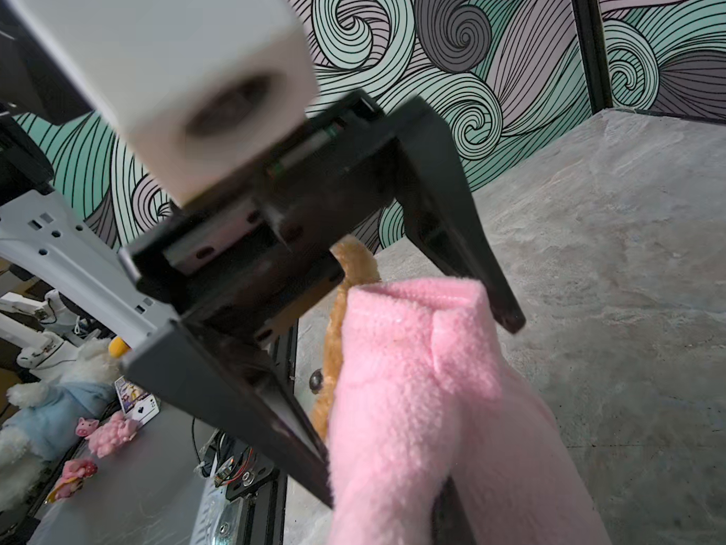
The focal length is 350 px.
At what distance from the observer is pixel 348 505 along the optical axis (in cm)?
7.4

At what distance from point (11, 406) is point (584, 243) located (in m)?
1.161

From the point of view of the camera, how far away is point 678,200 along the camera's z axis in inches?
15.01

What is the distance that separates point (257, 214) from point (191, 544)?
0.461 m

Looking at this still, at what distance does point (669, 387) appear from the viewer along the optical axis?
0.253 meters

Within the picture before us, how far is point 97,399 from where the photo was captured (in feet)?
2.978

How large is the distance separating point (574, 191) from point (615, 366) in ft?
1.020

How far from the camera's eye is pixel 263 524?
39.4 centimetres

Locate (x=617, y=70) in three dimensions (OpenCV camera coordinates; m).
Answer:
(0.485, -0.362, 0.616)

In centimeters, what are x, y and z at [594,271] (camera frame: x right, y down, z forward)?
(27.4, -0.1, 38.0)

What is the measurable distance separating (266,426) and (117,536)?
58.2 centimetres

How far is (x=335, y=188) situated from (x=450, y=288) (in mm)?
52

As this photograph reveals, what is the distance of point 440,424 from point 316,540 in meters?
0.345

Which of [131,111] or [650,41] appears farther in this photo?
[650,41]

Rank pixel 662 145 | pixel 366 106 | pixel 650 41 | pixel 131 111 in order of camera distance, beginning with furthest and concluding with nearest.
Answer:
pixel 650 41
pixel 662 145
pixel 366 106
pixel 131 111

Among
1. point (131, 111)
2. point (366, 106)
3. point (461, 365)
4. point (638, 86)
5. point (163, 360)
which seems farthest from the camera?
point (638, 86)

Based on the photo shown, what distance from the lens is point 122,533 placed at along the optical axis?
52.5 centimetres

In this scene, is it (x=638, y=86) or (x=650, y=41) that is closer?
(x=650, y=41)

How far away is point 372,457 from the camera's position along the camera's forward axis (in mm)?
80

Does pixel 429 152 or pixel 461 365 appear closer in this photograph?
pixel 461 365

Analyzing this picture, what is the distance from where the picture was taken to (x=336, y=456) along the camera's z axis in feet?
0.292

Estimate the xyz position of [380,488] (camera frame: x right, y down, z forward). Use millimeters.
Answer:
(4, 42, 73)

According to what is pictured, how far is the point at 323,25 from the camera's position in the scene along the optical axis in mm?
605
